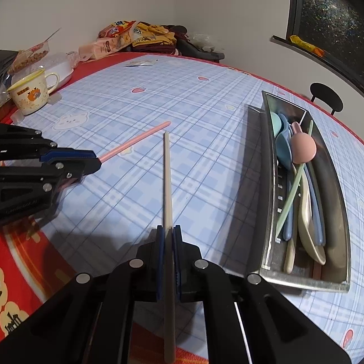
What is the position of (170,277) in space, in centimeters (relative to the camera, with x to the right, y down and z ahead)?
(-0.7, 6.8, 11.0)

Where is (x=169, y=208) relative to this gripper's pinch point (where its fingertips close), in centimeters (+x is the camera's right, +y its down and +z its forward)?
(0.0, -1.7, 1.6)

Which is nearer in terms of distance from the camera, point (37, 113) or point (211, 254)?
point (211, 254)

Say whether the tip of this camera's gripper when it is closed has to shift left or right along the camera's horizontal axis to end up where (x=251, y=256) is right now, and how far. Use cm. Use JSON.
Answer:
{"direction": "right", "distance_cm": 6.6}

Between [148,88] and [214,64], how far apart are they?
12.17 inches

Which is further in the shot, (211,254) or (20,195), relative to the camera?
(211,254)

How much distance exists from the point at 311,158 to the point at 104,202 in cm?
20.8

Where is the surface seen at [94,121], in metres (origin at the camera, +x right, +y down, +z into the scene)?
(-0.128, -0.092, 0.223)

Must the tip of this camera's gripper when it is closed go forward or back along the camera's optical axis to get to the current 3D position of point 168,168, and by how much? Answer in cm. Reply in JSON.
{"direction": "forward", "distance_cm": 4.5}

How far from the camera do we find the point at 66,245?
11.5cm

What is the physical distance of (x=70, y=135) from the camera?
0.665ft

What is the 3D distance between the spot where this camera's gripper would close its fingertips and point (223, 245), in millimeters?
45

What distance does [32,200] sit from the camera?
82 mm

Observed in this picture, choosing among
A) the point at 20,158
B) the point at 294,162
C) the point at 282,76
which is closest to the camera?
the point at 20,158

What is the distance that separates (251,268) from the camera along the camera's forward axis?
102 millimetres

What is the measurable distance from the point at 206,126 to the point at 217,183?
97mm

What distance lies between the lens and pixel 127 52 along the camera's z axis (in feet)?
1.948

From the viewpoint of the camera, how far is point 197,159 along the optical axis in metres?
0.185

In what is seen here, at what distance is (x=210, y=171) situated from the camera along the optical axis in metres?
0.175

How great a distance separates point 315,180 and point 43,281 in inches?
11.75

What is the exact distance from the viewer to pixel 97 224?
13.0 centimetres

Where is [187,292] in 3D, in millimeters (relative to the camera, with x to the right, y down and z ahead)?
(3, 49, 65)

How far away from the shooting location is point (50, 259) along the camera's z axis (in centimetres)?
10.4

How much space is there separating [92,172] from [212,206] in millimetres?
123

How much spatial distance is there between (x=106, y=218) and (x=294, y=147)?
20.1 cm

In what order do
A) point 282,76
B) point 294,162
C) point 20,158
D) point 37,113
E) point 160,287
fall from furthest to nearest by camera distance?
point 282,76 > point 37,113 > point 294,162 > point 20,158 > point 160,287

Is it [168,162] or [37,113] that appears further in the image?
[37,113]
